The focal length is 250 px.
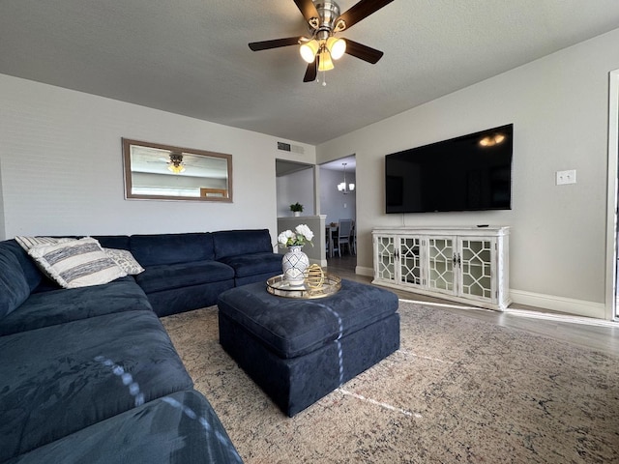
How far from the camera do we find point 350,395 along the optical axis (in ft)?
4.37

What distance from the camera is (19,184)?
259 centimetres

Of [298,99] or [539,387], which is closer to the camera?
[539,387]

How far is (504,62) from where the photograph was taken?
2510 mm

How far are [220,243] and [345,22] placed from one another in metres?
2.84

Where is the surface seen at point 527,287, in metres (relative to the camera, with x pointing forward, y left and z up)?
(2.62, -2.29, -0.58)

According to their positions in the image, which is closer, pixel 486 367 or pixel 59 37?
pixel 486 367

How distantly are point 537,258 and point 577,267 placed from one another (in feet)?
0.95

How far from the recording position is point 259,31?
2041mm

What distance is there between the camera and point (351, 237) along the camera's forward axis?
7000 mm

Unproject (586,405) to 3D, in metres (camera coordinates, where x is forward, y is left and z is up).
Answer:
(1.22, -1.36, -0.85)

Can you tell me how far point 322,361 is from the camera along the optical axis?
4.27ft

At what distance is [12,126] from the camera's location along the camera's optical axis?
8.41 feet

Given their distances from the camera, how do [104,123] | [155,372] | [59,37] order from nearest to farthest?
1. [155,372]
2. [59,37]
3. [104,123]

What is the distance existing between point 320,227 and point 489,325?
3302 millimetres

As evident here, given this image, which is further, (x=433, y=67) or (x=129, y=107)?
(x=129, y=107)

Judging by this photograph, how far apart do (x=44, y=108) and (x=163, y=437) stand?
3.79 m

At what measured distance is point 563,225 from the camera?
2.40 metres

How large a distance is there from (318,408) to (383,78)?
307cm

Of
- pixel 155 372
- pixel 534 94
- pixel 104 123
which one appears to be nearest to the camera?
pixel 155 372

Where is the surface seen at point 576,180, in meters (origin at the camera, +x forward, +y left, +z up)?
(2.31, -2.48, 0.48)

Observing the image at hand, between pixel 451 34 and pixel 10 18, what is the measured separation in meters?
3.42

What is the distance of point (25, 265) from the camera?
1814mm
